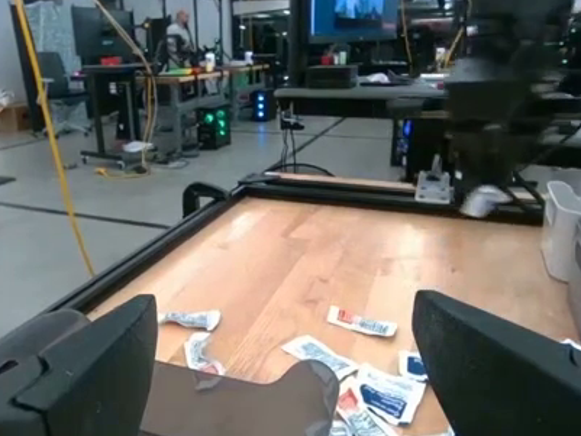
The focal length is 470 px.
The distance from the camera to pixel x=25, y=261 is 2445 millimetres.
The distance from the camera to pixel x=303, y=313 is 456 millimetres.
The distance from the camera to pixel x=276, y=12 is 4995 millimetres.
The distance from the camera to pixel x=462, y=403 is 91 millimetres.
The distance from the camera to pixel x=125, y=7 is 4591 millimetres.
